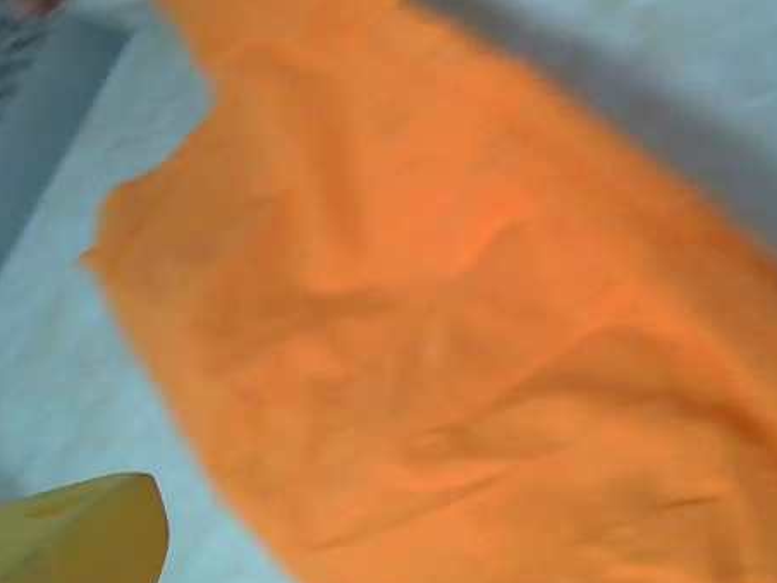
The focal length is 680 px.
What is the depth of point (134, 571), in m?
0.086
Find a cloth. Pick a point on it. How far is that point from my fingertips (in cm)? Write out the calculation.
Where the fingertips would meet: pixel (496, 507), depth: about 9.3 cm
Cloth: pixel (520, 406), depth: about 29.3 cm
Forward = object depth - fingertip depth = 29.3 - 9.3 = 20.0 cm
Right of the fingertips: about 1.2 cm
Down from the fingertips: about 3.2 cm
Distance = sqrt(forward^2 + right^2 + down^2) = sqrt(20.0^2 + 1.2^2 + 3.2^2) = 20.3 cm
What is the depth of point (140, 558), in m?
0.087
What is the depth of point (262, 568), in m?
0.358
